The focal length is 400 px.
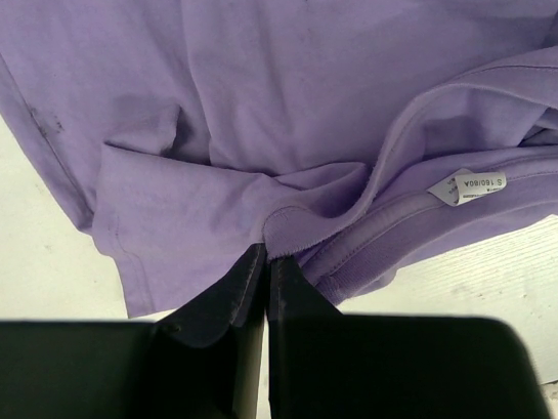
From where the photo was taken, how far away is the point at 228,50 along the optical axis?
0.720ft

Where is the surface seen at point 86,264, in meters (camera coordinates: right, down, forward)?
(-0.140, 0.040, 0.291)

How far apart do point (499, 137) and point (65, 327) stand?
23.6 cm

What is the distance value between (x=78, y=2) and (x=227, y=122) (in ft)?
0.34

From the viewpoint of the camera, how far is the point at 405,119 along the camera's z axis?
0.750 ft

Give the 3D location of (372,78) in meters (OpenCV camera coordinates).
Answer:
(0.055, -0.078, 0.236)

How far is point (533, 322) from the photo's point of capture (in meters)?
0.32

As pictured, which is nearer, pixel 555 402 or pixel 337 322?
pixel 337 322

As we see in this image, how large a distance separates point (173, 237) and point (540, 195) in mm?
217

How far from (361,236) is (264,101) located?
104 mm

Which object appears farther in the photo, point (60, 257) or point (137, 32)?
point (60, 257)

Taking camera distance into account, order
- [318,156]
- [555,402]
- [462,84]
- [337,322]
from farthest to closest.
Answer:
1. [555,402]
2. [318,156]
3. [462,84]
4. [337,322]

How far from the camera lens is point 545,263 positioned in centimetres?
29.6

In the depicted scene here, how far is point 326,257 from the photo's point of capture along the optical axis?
0.18 m

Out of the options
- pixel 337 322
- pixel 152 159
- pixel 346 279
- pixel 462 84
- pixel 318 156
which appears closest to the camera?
pixel 337 322

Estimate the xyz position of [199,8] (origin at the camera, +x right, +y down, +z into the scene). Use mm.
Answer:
(-42, -105, 208)

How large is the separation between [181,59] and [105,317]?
20.5 centimetres

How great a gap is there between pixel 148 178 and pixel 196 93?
0.06 metres

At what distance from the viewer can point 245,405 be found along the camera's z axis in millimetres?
77

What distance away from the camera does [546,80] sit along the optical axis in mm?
194

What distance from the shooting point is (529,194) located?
8.37 inches

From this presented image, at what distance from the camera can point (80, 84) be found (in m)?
0.24

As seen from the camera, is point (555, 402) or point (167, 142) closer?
point (167, 142)
